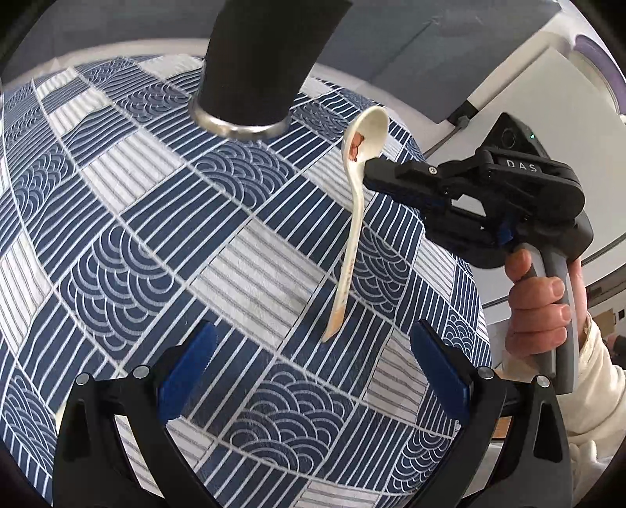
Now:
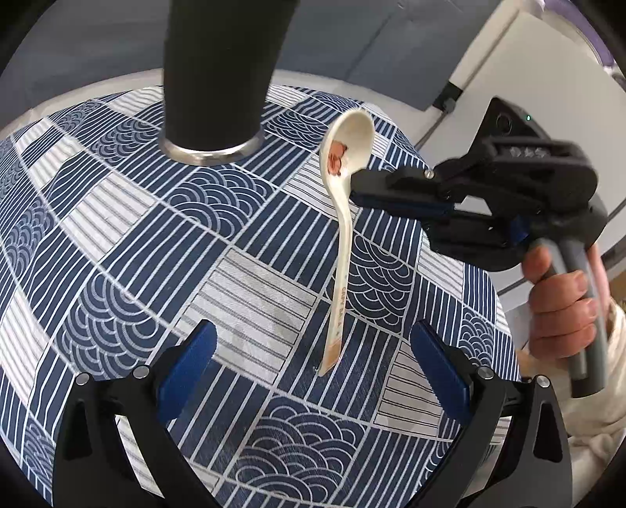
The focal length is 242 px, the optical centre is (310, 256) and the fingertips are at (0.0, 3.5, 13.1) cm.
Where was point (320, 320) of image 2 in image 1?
[326, 296]
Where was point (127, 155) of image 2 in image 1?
[156, 116]
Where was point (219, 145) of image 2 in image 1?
[250, 121]
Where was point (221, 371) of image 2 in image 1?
[231, 332]
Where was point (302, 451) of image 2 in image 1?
[295, 419]
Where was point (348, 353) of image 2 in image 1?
[346, 331]
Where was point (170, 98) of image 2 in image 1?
[212, 67]
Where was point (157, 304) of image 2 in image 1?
[175, 262]
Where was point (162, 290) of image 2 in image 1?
[181, 248]
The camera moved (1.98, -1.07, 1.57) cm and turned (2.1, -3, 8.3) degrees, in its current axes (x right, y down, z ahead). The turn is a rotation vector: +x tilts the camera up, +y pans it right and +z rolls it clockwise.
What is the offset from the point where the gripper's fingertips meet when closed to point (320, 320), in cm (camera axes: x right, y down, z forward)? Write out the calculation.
Match in image 1: (326, 296)
Lens distortion: small
Corrected for the turn = (326, 296) rotated by (-2.1, 3, -8.3) degrees = (345, 302)
Shift in x = 345 - 320 = 25 px
Pixels from centre = 345 - 310 = 35 px
Depth = (focal length * move right - pixels from centre * move ahead) / shift = (242 * 1.98 - 35 * 1.57) / 25 = (479.16 - 54.95) / 25 = 424.21 / 25 = 17.0 cm
Right of the camera = (x - centre x) * depth / focal length = (320 - 310) * 17.0 / 242 = 0.7 cm
Down from the camera = (y - centre y) * depth / focal length = (320 - 256) * 17.0 / 242 = 4.5 cm
Offset = (right, down, depth) - fingertips = (0.7, 4.5, 17.0) - (0.0, 3.5, 13.1) = (0.7, 1.0, 3.9) cm
Between the fingers? no
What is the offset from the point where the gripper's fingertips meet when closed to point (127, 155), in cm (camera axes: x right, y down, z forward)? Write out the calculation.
Match in image 1: (156, 116)
Lens distortion: too large to triangulate
Estimated depth ≈ 18.0 cm
Right of the camera ≈ -18.9 cm
Down from the camera ≈ -10.5 cm
Offset = (right, down, depth) - fingertips = (-18.9, -10.5, 18.0) - (0.0, 3.5, 13.1) = (-18.9, -14.0, 4.9) cm
Between the fingers? no
